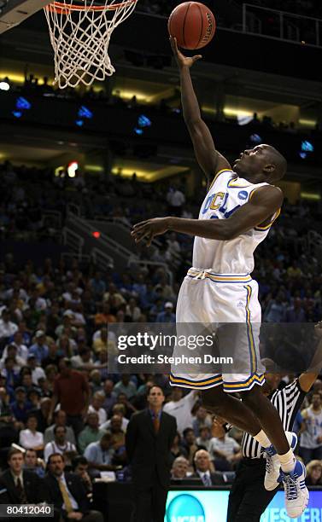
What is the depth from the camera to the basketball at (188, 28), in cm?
554.3
